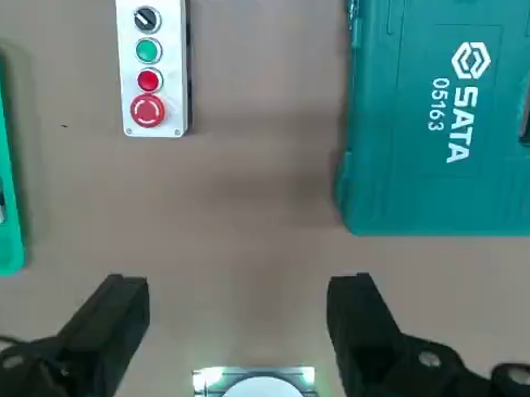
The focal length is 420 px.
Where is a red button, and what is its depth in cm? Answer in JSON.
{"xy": [147, 108], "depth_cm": 47.4}
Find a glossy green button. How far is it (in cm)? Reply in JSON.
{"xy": [147, 48], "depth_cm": 46.7}
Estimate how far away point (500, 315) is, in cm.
65.8
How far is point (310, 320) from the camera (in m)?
0.655
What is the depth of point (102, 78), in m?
0.549
